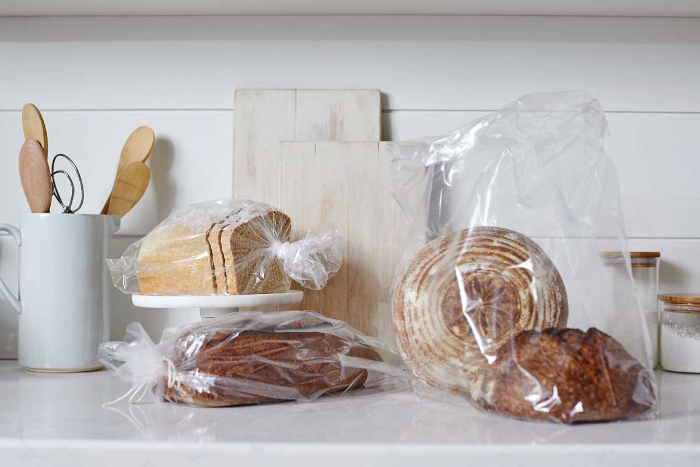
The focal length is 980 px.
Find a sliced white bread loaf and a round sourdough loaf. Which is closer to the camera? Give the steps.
Sliced white bread loaf: pixel (214, 251), depth ~ 134.9 cm
Round sourdough loaf: pixel (566, 378), depth ~ 109.3 cm
Compare the depths: 109.3 < 134.9
Closer to the camera: round sourdough loaf
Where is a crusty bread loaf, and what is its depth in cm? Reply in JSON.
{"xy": [262, 366], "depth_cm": 120.3}
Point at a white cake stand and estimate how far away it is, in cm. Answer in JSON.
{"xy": [217, 302], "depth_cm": 131.1}
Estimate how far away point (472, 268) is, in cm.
120.5
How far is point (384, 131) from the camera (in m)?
1.645
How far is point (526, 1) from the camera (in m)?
1.562
